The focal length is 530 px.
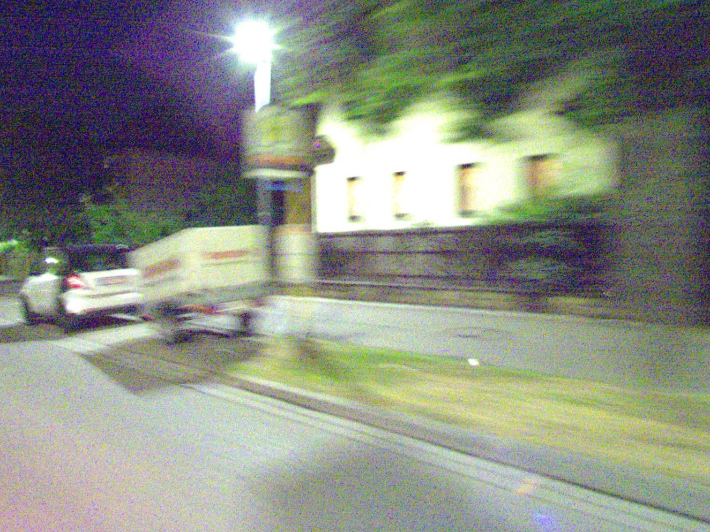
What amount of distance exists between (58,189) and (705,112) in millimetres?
26663

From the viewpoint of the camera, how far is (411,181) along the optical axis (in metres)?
14.6

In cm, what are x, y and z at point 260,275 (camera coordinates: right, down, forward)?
(-142, 13, 814)

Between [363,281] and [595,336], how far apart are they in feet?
18.8

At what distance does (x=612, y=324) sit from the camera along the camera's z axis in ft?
24.8

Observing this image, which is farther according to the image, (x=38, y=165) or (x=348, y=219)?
(x=38, y=165)

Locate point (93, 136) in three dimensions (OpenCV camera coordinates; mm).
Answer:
(-13461, -6531, 27945)

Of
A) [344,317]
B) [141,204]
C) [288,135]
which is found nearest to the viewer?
[288,135]

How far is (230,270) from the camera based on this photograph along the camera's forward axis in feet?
25.8

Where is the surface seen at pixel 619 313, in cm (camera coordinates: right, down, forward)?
(398, 69, 790)

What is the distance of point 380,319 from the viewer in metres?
9.23

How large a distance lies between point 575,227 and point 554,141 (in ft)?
13.3

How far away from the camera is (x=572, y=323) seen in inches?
310

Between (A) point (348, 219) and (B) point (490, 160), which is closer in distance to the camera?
(B) point (490, 160)

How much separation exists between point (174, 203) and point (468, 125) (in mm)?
29023

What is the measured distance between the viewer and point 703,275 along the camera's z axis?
7201 mm

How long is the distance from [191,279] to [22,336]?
410 cm

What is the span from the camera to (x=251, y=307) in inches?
320

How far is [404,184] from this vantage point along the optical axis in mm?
15187

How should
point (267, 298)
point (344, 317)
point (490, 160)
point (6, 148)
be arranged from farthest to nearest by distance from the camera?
point (6, 148), point (490, 160), point (344, 317), point (267, 298)

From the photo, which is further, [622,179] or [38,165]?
[38,165]

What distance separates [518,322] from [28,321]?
9.36 metres

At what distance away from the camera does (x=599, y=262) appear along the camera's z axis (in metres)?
8.26
